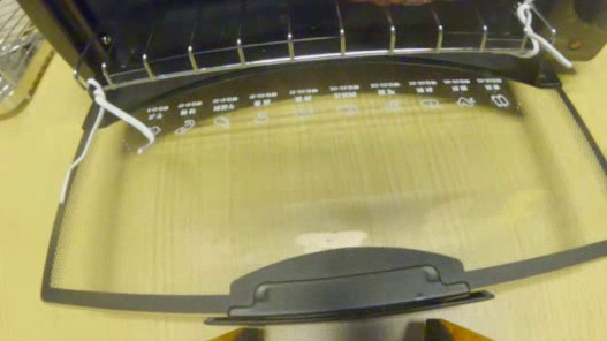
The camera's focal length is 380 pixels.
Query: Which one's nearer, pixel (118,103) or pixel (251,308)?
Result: pixel (251,308)
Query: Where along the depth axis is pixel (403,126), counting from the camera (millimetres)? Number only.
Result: 195
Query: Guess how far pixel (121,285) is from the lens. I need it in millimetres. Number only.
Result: 167
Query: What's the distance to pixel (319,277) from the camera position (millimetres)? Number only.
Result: 154
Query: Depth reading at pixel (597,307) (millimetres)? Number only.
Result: 131
